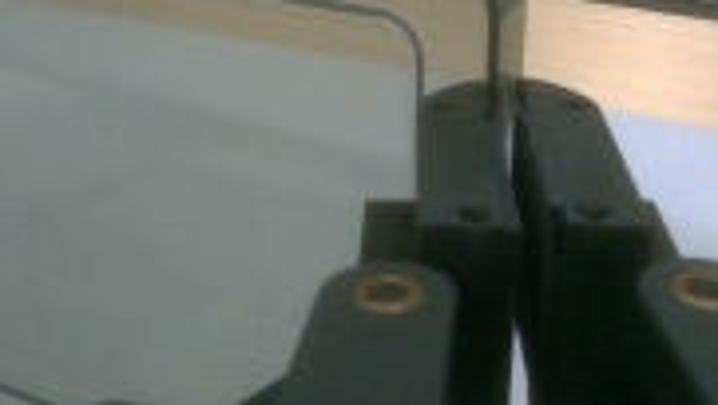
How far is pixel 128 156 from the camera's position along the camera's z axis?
176 millimetres

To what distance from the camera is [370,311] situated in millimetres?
69

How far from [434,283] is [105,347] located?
0.146 metres

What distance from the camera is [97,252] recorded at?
19.2 centimetres

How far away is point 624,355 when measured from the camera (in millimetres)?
77

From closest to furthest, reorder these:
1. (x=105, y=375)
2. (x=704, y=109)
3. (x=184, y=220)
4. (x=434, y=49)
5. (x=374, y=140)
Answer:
(x=434, y=49) < (x=374, y=140) < (x=184, y=220) < (x=105, y=375) < (x=704, y=109)

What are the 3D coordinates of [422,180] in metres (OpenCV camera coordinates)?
(0.006, -0.002, 0.085)

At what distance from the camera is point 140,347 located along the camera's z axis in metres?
0.198

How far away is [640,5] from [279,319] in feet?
4.777

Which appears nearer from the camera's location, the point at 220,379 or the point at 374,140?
the point at 374,140

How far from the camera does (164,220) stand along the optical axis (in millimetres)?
181

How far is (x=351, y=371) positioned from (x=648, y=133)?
0.874 feet

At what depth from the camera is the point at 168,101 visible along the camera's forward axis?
0.544ft

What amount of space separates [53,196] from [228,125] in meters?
0.050

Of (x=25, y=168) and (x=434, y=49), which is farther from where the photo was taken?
(x=25, y=168)

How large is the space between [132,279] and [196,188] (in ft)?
0.101

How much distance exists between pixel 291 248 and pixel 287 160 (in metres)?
0.020

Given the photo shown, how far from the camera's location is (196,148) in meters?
0.168

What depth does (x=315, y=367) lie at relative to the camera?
63 millimetres

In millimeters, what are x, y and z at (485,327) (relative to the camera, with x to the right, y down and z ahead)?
(12, 11, 79)

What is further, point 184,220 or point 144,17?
point 184,220

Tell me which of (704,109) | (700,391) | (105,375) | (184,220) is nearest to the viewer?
(700,391)

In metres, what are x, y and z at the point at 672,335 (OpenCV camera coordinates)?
(0.023, 0.010, 0.064)
